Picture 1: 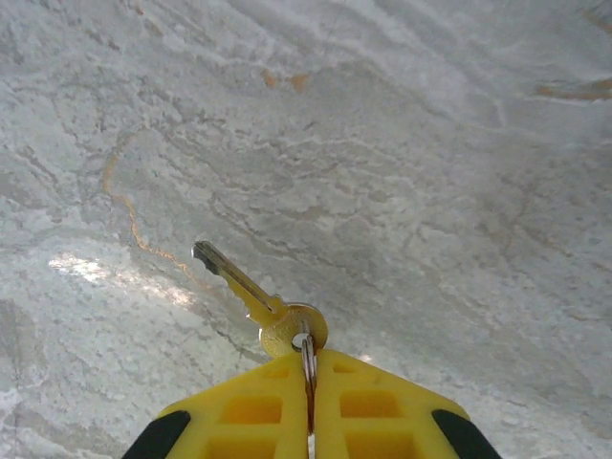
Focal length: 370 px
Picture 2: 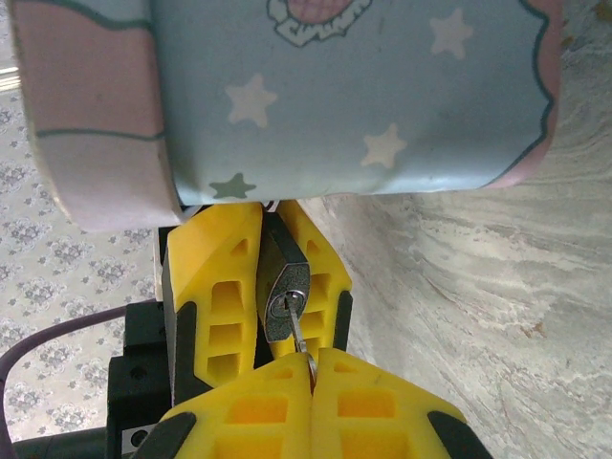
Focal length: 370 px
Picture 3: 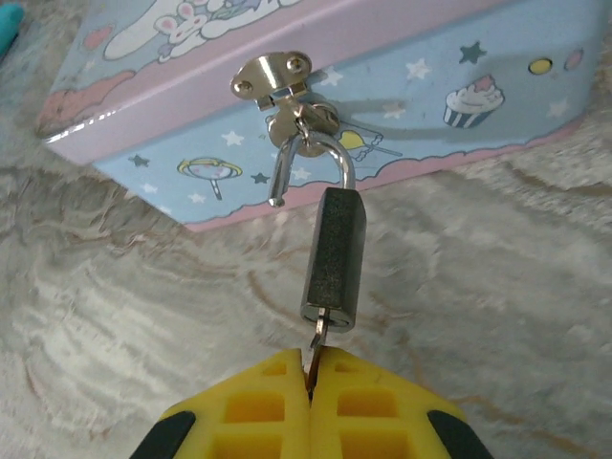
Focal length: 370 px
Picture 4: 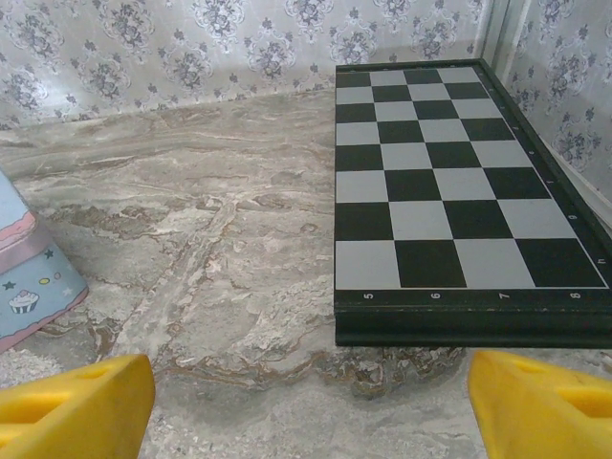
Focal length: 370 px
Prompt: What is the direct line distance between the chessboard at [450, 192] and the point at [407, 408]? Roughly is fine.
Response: About 6 inches

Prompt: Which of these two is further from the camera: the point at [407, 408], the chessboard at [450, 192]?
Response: The chessboard at [450, 192]

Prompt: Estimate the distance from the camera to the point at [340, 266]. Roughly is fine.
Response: About 10 inches

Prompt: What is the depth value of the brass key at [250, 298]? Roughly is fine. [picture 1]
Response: About 4 inches

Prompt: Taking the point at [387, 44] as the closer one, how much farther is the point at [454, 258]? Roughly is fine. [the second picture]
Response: About 4 inches

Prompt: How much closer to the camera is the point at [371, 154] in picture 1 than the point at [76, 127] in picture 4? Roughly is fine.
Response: 15 inches

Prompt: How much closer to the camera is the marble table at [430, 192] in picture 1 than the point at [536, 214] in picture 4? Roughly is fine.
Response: 6 inches

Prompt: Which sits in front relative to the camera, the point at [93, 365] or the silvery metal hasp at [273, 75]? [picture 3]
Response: The silvery metal hasp at [273, 75]

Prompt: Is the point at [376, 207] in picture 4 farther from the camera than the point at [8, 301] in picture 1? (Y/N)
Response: Y

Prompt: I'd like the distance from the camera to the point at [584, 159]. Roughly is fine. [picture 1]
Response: About 4 inches

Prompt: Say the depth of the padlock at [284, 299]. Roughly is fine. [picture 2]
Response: About 4 inches

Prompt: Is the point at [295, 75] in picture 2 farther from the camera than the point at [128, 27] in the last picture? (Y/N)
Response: N

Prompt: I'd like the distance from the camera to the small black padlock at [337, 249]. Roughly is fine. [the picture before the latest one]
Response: About 3 inches

